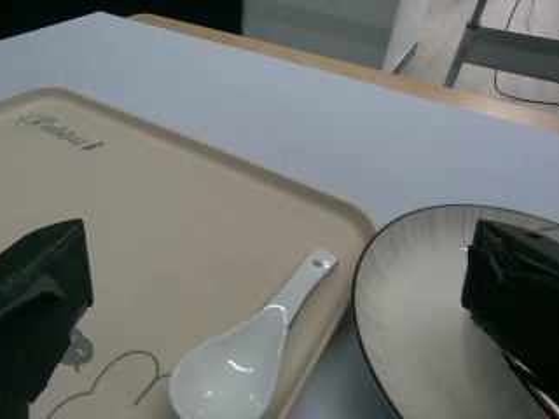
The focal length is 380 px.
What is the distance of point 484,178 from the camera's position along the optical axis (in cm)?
33.7

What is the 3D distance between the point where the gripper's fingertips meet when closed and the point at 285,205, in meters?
0.173

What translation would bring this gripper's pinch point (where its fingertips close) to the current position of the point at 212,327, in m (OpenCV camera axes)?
(-0.035, 0.059, 0.094)

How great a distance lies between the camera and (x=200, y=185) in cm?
29.4

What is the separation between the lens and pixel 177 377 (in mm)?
176

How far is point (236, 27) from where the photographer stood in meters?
1.560

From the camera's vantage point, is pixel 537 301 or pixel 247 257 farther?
pixel 247 257

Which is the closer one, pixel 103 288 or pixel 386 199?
pixel 103 288

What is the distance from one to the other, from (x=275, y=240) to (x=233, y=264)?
0.116 feet

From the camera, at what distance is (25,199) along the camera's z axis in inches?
10.44

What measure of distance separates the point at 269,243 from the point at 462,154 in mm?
215

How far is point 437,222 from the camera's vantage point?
25.4cm

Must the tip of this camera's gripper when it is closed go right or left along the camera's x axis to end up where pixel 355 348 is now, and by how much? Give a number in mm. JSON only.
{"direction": "right", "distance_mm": 43}

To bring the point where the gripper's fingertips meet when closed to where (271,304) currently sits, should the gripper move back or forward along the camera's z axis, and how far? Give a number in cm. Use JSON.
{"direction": "forward", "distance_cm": 10.6}

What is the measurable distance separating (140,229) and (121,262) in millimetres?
30

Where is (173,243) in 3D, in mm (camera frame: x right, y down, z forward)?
(-71, 23, 249)

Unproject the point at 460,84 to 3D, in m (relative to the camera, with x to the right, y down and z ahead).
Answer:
(0.834, -0.581, 1.845)

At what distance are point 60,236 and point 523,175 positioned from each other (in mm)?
374

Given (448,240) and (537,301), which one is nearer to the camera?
(537,301)

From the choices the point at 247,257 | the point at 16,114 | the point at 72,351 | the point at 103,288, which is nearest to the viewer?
the point at 72,351

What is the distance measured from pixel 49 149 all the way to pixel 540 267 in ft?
1.156

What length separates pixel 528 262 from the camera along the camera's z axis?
72 millimetres

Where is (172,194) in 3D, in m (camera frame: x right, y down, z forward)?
(-0.082, -0.011, 0.283)

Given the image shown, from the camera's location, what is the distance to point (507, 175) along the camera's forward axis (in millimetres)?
344

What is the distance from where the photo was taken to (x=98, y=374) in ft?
0.592

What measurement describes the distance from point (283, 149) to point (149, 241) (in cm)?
15.4

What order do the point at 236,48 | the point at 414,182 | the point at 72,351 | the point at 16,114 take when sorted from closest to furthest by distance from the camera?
the point at 72,351
the point at 414,182
the point at 16,114
the point at 236,48
